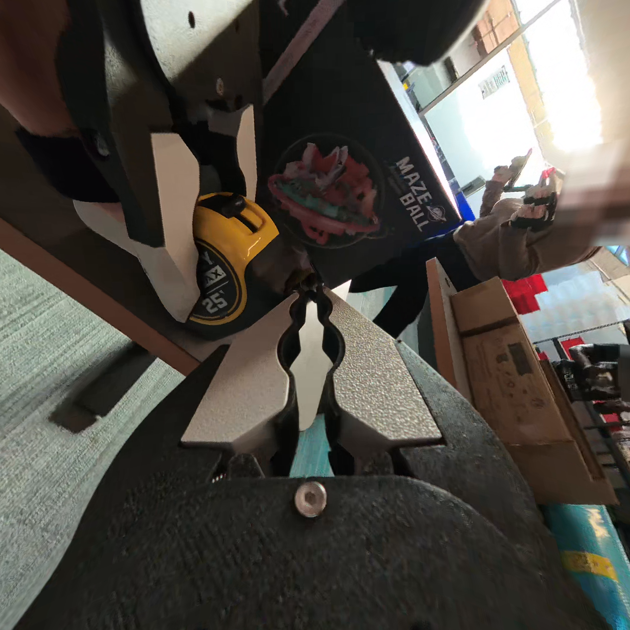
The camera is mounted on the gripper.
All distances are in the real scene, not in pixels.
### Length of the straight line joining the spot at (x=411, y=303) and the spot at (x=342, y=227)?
approx. 1031 mm

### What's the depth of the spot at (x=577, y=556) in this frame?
approx. 523 mm

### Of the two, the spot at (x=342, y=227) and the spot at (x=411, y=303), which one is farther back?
the spot at (x=411, y=303)

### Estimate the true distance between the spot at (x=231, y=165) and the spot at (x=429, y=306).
approx. 688 mm

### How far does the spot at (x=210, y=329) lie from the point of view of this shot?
approx. 171 mm

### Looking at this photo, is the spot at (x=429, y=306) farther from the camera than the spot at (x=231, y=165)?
yes

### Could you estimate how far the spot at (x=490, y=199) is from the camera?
approx. 1001 mm

